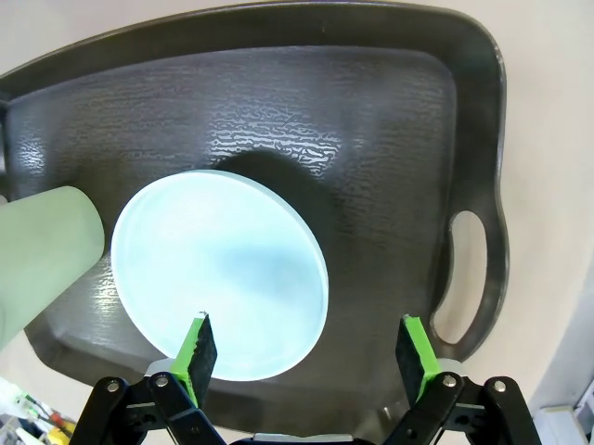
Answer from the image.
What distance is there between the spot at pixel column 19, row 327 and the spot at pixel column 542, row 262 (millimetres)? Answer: 322 millimetres or so.
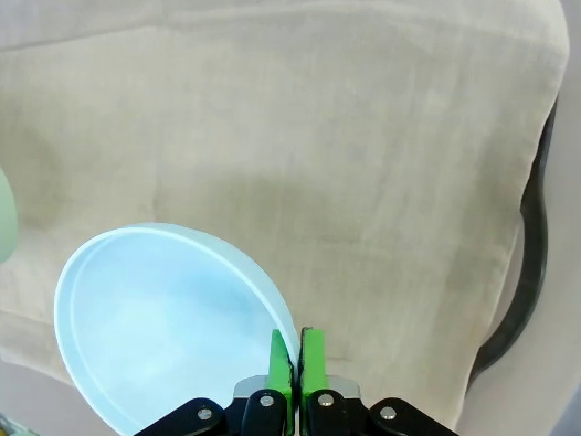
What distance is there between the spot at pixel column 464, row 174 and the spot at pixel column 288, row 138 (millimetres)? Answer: 92 millimetres or so.
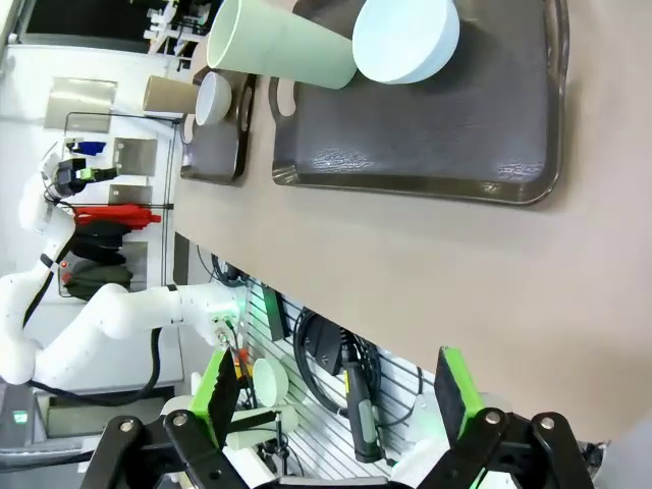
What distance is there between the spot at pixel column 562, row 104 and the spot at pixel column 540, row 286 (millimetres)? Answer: 137 millimetres or so.
